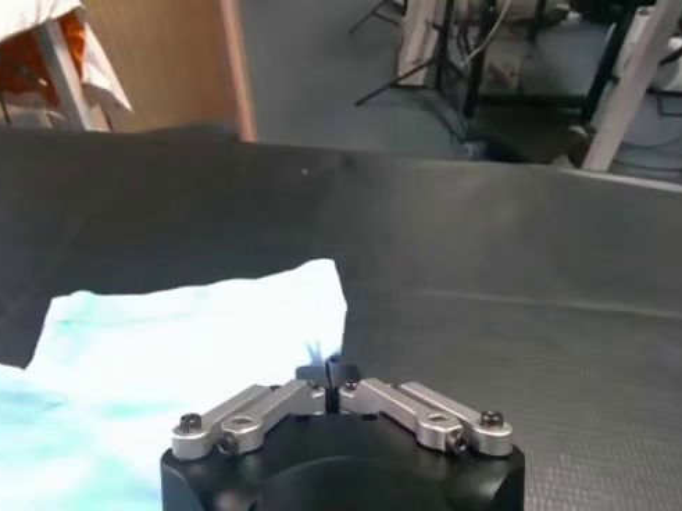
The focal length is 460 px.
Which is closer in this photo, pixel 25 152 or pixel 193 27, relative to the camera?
pixel 25 152

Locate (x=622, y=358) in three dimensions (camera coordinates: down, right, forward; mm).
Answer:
(56, 151, 256)

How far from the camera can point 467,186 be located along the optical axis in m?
0.382

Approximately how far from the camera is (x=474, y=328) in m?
0.271

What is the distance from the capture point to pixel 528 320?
27.6 centimetres

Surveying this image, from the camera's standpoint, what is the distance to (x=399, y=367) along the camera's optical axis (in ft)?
0.823

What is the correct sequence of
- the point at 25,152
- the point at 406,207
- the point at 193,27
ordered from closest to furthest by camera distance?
1. the point at 406,207
2. the point at 25,152
3. the point at 193,27

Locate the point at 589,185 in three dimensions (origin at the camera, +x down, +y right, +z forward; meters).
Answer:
(-0.056, 0.197, 0.380)

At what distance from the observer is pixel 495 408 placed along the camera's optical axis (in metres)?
0.233

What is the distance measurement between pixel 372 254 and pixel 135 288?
0.163 m

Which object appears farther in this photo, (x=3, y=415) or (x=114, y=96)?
(x=114, y=96)

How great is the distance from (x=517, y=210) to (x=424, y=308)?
129 mm

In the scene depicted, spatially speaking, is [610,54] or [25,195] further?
[610,54]

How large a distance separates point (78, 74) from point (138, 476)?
104.3 centimetres

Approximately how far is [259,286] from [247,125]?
1265 mm

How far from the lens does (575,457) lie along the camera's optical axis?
214 mm

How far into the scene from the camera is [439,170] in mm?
401

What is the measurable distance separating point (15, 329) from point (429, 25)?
2.265 m

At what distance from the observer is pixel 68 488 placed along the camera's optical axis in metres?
0.227

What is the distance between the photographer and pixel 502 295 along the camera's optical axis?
291mm

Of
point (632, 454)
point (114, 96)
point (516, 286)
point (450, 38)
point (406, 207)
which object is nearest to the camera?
point (632, 454)

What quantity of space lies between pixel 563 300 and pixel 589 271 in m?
0.036

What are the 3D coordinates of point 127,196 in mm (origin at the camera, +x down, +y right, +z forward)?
(-51, -185, 382)
